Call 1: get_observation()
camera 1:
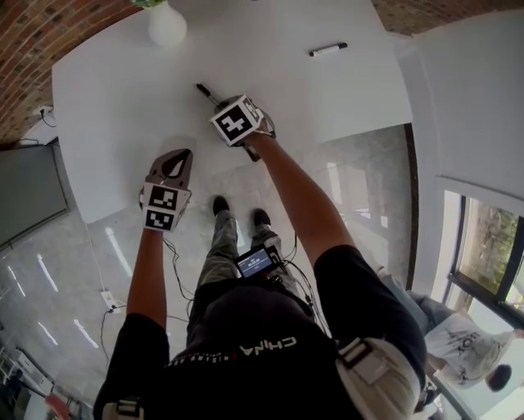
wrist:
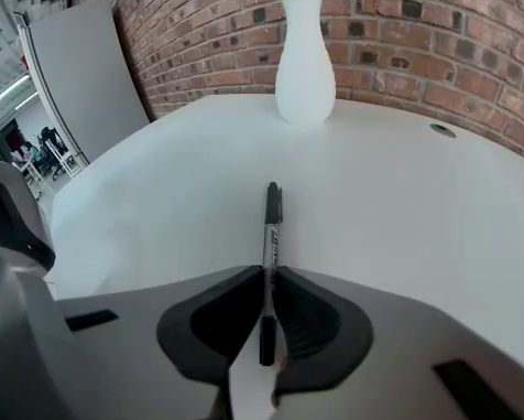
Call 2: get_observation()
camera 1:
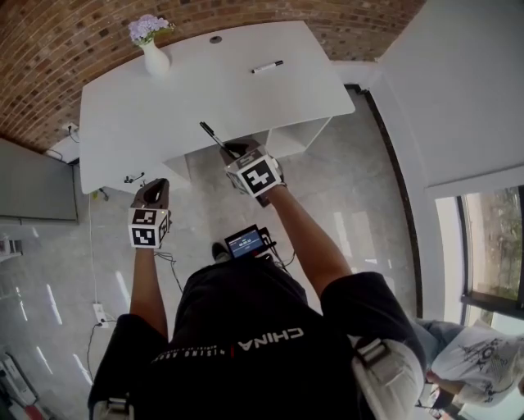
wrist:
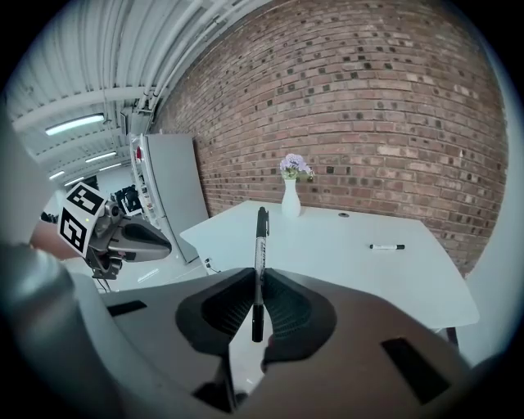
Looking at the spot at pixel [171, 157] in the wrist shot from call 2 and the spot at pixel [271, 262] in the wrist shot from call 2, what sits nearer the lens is the spot at pixel [271, 262] in the wrist shot from call 2.
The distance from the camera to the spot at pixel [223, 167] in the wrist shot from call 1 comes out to 8.7in.
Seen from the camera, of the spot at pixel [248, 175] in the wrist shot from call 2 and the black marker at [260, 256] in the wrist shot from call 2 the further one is the spot at pixel [248, 175] in the wrist shot from call 2.
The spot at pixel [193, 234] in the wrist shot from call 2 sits 24.4in from the camera.
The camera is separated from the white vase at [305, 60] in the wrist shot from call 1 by 7.0in.
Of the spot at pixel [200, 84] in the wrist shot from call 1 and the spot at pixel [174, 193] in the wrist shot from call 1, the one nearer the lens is the spot at pixel [174, 193] in the wrist shot from call 1.
